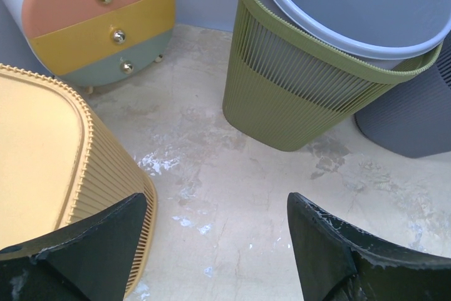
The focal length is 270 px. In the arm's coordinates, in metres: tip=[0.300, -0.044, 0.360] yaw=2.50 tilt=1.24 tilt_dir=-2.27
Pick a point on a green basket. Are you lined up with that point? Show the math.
Green basket: at (300, 84)
Where the gripper would land, going straight down: (192, 242)
Gap right in the picture ~ 0.118 m
Gap up in the picture ~ 0.179 m
Picture right, in the arm's axes = (cos(yaw), sin(yaw)) = (cos(2.50), sin(2.50)) = (-0.801, 0.598)
Picture up, in the arm's axes = (-sin(yaw), cos(yaw)) = (-0.598, -0.801)
Move = gap right * picture right + gap up * picture up = 0.118 * (-0.801, 0.598) + 0.179 * (-0.598, -0.801) = (-0.202, -0.073) m
New position = tip + move = (0.300, -0.044) + (-0.202, -0.073) = (0.098, -0.117) m
Length of the move = sqrt((-0.202)**2 + (-0.073)**2) = 0.215 m
Lined up (within 0.02 m)? 0.215 >= 0.02, so no
